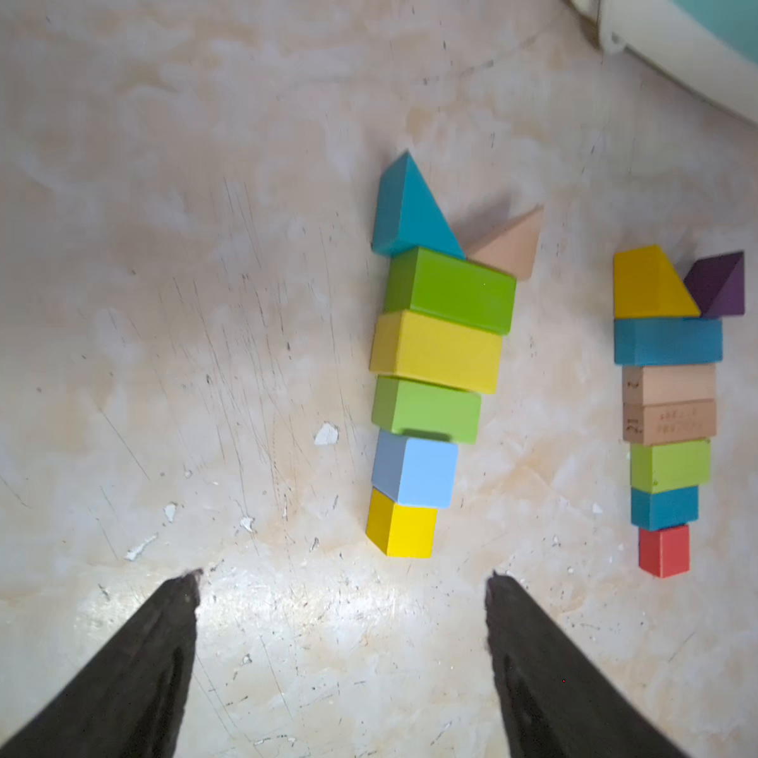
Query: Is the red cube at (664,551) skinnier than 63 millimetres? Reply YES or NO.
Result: YES
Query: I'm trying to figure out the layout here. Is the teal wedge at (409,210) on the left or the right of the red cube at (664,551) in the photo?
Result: left
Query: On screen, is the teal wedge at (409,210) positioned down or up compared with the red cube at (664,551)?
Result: up
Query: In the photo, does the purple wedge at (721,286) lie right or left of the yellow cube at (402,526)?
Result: right
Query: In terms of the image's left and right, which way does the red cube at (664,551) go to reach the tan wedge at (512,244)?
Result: left
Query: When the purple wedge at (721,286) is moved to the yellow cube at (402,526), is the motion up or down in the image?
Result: down
